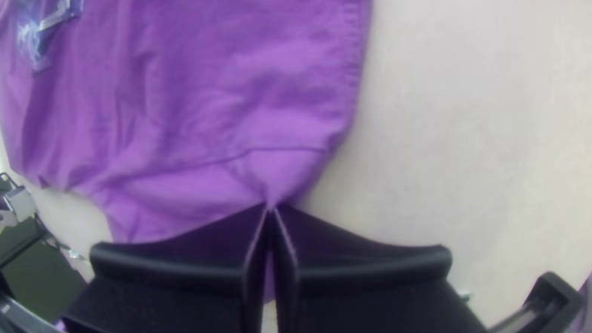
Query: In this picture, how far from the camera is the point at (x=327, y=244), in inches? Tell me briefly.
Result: In camera coordinates, the point at (x=327, y=244) has a depth of 2.3 inches.
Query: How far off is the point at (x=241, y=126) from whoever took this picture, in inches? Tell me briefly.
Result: The camera is separated from the point at (x=241, y=126) by 4.6 inches.
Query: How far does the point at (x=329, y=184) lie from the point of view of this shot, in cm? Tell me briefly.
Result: In camera coordinates, the point at (x=329, y=184) has a depth of 13.0 centimetres.
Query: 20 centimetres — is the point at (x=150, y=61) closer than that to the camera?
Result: Yes
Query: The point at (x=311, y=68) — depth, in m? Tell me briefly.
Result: The distance between the lens and the point at (x=311, y=68) is 0.098 metres.
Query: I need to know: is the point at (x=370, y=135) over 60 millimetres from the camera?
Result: Yes
